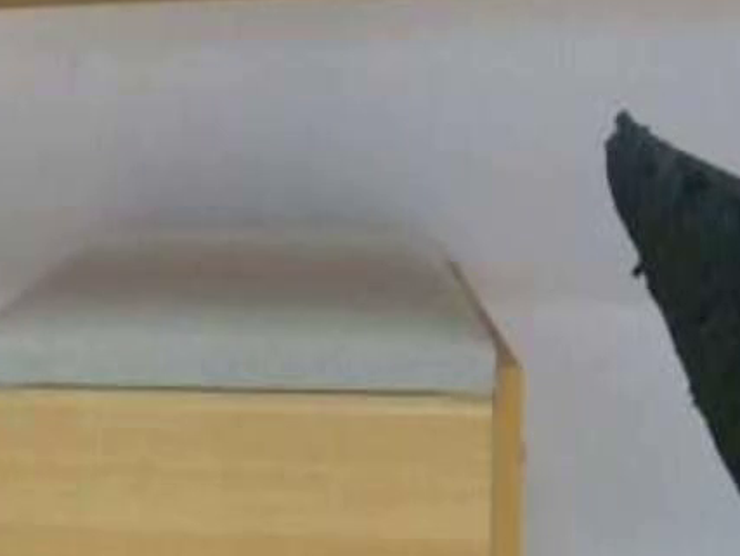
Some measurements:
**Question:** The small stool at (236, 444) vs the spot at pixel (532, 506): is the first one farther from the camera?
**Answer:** No.

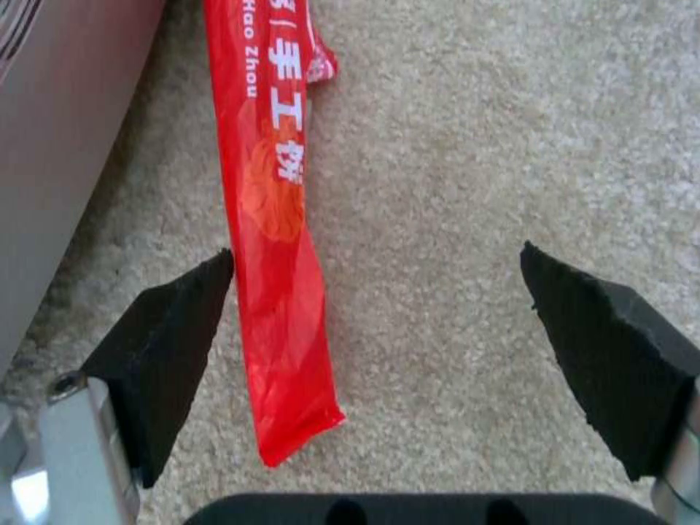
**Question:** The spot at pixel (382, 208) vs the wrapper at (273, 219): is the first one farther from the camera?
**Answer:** Yes.

